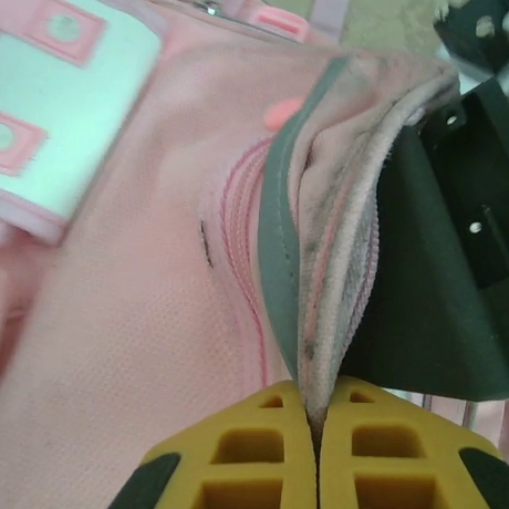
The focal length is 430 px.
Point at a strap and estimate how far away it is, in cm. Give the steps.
Position in the image: (330, 10)
Endpoints: (315, 1), (348, 10)
Size in the image = √((348 - 315)² + (10 - 1)²) = 34 px
Real size ≈ 2.7 cm
Distance from the camera = focal length × real size / size in the image = 430 × 2.7 / 34 = 34.1 cm
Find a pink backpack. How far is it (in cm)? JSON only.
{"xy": [197, 105], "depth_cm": 22.1}
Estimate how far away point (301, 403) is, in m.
0.079
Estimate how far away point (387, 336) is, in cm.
8.9
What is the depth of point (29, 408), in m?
0.167
